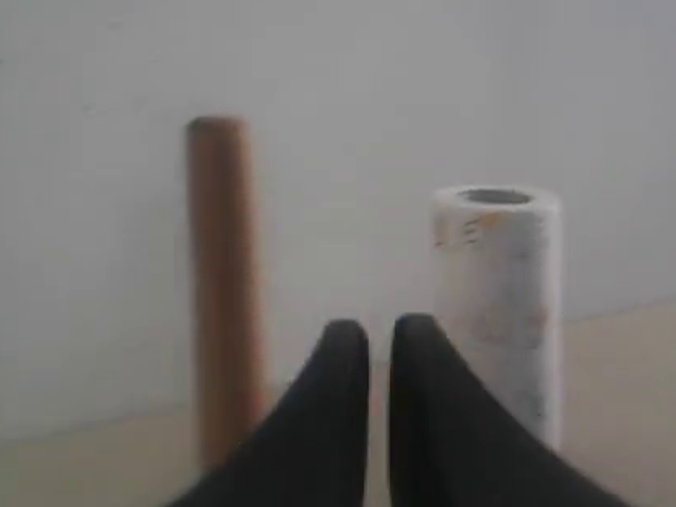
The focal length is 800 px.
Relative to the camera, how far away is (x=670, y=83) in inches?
34.70

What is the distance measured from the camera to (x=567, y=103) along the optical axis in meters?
0.833

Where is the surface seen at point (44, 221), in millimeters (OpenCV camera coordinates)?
(-234, -26, 656)

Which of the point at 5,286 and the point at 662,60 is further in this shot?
the point at 662,60

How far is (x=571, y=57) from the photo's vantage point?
2.680 feet

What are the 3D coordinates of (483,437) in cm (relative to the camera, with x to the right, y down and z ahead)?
(1.5, 1.9, 8.3)

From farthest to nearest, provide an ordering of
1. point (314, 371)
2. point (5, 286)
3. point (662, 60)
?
point (662, 60), point (5, 286), point (314, 371)

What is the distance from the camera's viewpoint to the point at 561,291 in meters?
0.909

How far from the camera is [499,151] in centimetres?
81.6

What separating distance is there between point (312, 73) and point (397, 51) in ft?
0.286

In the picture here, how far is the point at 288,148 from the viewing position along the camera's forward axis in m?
0.722

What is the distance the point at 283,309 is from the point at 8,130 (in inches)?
11.36

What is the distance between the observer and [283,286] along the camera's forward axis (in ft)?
2.507

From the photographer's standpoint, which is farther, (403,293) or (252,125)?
(403,293)

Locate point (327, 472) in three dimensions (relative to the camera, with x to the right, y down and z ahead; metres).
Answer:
(-0.001, 0.020, 0.075)

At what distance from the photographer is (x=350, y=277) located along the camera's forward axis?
0.791m

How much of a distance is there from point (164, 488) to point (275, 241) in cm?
23.2

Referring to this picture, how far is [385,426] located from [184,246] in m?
0.607

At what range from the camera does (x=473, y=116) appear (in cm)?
79.1

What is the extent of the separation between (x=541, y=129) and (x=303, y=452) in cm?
79.4

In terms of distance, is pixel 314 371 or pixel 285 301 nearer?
pixel 314 371

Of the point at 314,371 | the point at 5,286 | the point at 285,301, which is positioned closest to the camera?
the point at 314,371

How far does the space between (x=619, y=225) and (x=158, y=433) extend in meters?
0.553
